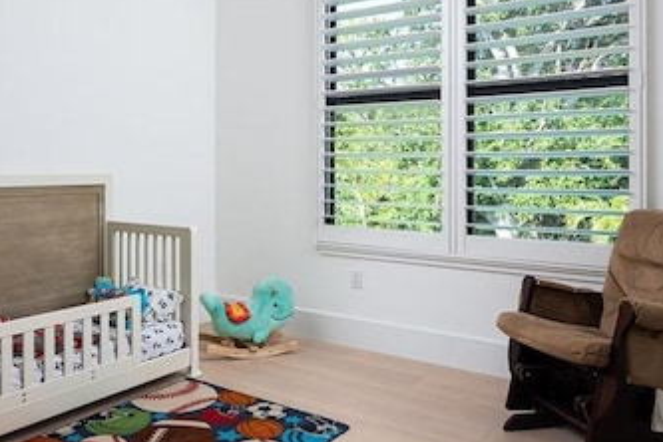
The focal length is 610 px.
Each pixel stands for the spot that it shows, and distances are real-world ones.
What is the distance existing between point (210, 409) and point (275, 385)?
425mm

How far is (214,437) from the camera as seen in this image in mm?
2298

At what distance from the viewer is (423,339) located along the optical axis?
10.9 feet

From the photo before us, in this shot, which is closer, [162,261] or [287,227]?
[162,261]

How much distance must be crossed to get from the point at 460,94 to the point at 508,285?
3.16ft

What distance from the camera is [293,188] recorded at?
3.70 meters

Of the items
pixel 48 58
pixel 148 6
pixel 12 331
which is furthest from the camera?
pixel 148 6

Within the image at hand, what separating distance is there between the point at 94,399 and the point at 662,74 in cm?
271

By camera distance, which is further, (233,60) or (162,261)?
(233,60)

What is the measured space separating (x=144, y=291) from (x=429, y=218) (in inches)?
59.2

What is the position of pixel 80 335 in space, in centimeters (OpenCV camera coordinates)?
(-108, 49, 253)

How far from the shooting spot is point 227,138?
3.93 metres

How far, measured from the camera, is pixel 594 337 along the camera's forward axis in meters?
2.23

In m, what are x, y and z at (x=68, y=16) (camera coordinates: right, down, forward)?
(-1.36, -1.06, 2.96)

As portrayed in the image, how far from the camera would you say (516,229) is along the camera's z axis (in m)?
3.03

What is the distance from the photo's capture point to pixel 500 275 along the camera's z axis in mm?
3112

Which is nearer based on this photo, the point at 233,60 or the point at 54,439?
the point at 54,439

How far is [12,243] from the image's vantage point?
2.72 m

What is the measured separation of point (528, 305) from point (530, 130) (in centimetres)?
87

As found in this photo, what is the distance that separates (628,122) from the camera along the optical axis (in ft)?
9.20

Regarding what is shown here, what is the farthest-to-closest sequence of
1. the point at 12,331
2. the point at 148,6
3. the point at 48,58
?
the point at 148,6 > the point at 48,58 > the point at 12,331

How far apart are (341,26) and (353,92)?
1.25 feet

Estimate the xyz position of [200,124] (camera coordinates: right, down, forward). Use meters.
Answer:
(-0.86, -0.63, 3.86)
